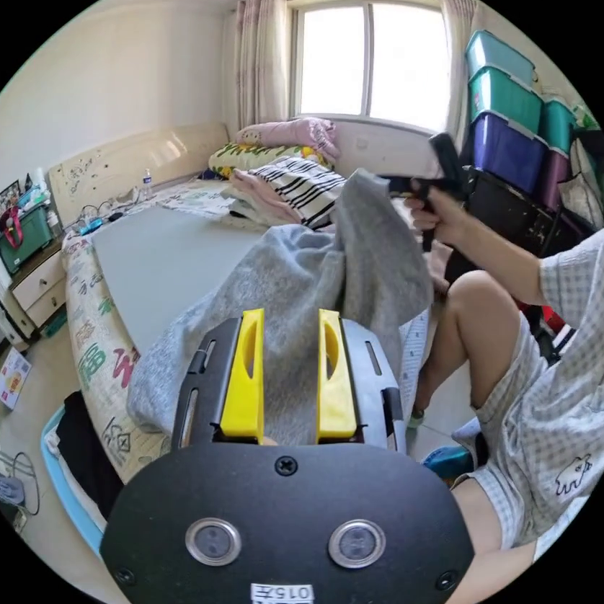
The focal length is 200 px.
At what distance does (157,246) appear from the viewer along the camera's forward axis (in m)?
0.600

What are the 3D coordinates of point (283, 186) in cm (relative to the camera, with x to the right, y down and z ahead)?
(-6.3, -42.0, 66.4)

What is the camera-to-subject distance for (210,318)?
270 mm

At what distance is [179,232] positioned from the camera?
691 mm

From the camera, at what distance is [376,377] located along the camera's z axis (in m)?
0.079

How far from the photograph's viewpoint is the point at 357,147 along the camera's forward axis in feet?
4.994

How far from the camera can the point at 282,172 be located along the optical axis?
688mm

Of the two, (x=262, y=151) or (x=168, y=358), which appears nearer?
(x=168, y=358)

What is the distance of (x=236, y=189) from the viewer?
2.445 feet

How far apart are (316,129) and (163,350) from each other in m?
1.773

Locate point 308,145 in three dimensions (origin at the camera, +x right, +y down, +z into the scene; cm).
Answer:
(6.2, -122.0, 131.1)

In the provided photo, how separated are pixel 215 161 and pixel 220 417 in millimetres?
2181

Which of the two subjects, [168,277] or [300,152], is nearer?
[168,277]

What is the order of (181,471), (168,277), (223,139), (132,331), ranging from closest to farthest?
(181,471)
(132,331)
(168,277)
(223,139)

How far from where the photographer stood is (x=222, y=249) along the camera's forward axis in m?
0.563

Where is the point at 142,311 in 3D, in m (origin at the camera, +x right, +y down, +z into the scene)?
(-0.358, 0.018, 0.367)

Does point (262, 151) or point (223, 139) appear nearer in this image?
point (262, 151)

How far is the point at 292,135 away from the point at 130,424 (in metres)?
1.855

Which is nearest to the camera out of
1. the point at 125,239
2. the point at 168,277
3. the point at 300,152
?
the point at 168,277

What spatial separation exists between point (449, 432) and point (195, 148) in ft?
10.768

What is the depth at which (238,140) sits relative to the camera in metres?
1.527

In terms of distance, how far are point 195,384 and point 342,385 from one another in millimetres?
59

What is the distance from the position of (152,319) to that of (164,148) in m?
2.323
